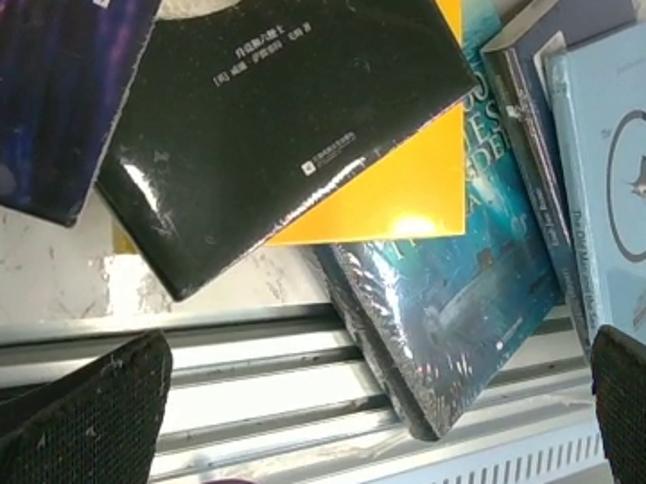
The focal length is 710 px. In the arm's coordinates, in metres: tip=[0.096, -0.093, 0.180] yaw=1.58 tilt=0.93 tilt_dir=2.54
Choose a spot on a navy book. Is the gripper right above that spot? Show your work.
Navy book: pixel (438, 311)
Spot straight below the gripper: (164, 249)
Offset right in the image ≈ 0.153 m
Offset up in the image ≈ -0.053 m
Image right, in the arm's axes = (cos(yaw), sin(yaw)) = (cos(1.58), sin(1.58)) = (-0.009, 1.000)
Image up, in the arm's axes = (-sin(yaw), cos(yaw)) = (-1.000, -0.009)
Move = offset right × image right + offset up × image up = 0.153 × (-0.009, 1.000) + (-0.053) × (-1.000, -0.009) = (0.052, 0.153) m
New position = tip + move = (0.096, -0.093) + (0.052, 0.153) = (0.148, 0.060) m
Distance to move = √(0.052² + 0.153²) = 0.162 m
Lined up (within 0.02 m)? 0.162 ≥ 0.02, so no
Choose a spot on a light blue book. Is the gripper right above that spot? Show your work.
Light blue book: pixel (614, 85)
Spot straight below the gripper: (164, 249)
Offset right in the image ≈ 0.257 m
Offset up in the image ≈ 0.064 m
Image right, in the arm's axes = (cos(yaw), sin(yaw)) = (cos(1.58), sin(1.58)) = (-0.009, 1.000)
Image up, in the arm's axes = (-sin(yaw), cos(yaw)) = (-1.000, -0.009)
Move = offset right × image right + offset up × image up = 0.257 × (-0.009, 1.000) + 0.064 × (-1.000, -0.009) = (-0.066, 0.256) m
New position = tip + move = (0.096, -0.093) + (-0.066, 0.256) = (0.030, 0.163) m
Distance to move = √((-0.066)² + 0.256²) = 0.264 m
Lined up (within 0.02 m)? 0.264 ≥ 0.02, so no
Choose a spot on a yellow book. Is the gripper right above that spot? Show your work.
Yellow book: pixel (411, 194)
Spot straight below the gripper: (164, 249)
Offset right in the image ≈ 0.109 m
Offset up in the image ≈ 0.012 m
Image right, in the arm's axes = (cos(yaw), sin(yaw)) = (cos(1.58), sin(1.58)) = (-0.009, 1.000)
Image up, in the arm's axes = (-sin(yaw), cos(yaw)) = (-1.000, -0.009)
Move = offset right × image right + offset up × image up = 0.109 × (-0.009, 1.000) + 0.012 × (-1.000, -0.009) = (-0.013, 0.109) m
New position = tip + move = (0.096, -0.093) + (-0.013, 0.109) = (0.083, 0.016) m
Distance to move = √((-0.013)² + 0.109²) = 0.110 m
Lined up (within 0.02 m)? 0.110 ≥ 0.02, so no
